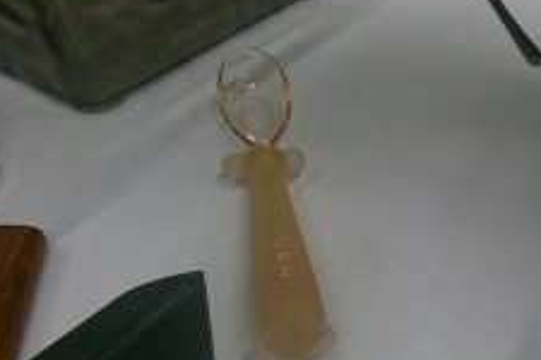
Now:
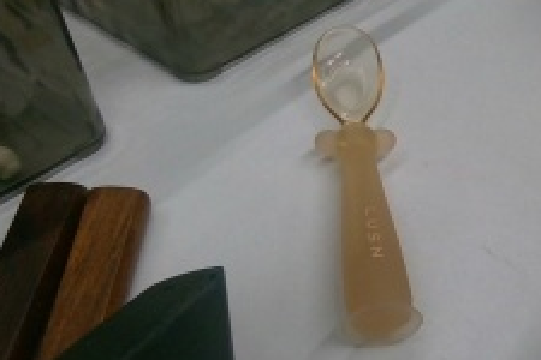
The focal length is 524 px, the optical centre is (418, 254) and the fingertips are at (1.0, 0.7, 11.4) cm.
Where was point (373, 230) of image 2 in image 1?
[281, 249]
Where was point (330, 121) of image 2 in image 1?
[238, 144]
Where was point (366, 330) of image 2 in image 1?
[281, 350]
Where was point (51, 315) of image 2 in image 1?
out of view
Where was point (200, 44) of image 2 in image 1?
[98, 73]
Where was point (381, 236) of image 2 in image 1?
[290, 255]
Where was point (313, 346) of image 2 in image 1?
out of view
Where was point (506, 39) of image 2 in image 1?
[414, 56]
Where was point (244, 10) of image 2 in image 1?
[142, 38]
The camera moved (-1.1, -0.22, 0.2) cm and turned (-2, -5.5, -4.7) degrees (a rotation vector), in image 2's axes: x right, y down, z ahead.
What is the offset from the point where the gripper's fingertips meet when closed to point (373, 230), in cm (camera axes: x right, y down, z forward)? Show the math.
Match in image 1: (281, 249)
Lens distortion: small
With the camera's turn undone = (281, 249) rotated by (2, 5.5, 4.7) degrees = (335, 222)
Parallax in x = 335 - 373 = -38 px
Pixels from centre = 335 - 418 = -83 px
Depth = (focal length * move right - pixels from centre * move ahead) / parallax = (524 * (-1.1) - (-83) * 0.2) / (-38) = (-576.4 - (-16.6)) / (-38) = -559.8 / (-38) = 14.7 cm
Right of the camera = (x - centre x) * depth / focal length = (373 - 418) * 14.7 / 524 = -1.3 cm
Down from the camera = (y - centre y) * depth / focal length = (230 - 254) * 14.7 / 524 = -0.7 cm
From the fingertips = (right, down, depth) - fingertips = (-1.3, -0.7, 14.7) - (1.0, 0.7, 11.4) = (-2.3, -1.4, 3.3) cm
Between the fingers? no
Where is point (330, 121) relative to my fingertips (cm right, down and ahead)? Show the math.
Match in image 1: (238, 144)
Lens distortion: small
With the camera's turn undone = (238, 144) rotated by (2, 5.5, 4.7) degrees = (301, 116)
Parallax in x = 301 - 330 = -29 px
Pixels from centre = 301 - 418 = -117 px
Depth = (focal length * move right - pixels from centre * move ahead) / parallax = (524 * (-1.1) - (-117) * 0.2) / (-29) = (-576.4 - (-23.4)) / (-29) = -553 / (-29) = 19.1 cm
Right of the camera = (x - centre x) * depth / focal length = (330 - 418) * 19.1 / 524 = -3.2 cm
Down from the camera = (y - centre y) * depth / focal length = (121 - 254) * 19.1 / 524 = -4.8 cm
From the fingertips = (right, down, depth) - fingertips = (-3.2, -4.8, 19.1) - (1.0, 0.7, 11.4) = (-4.2, -5.5, 7.7) cm
Between the fingers? no
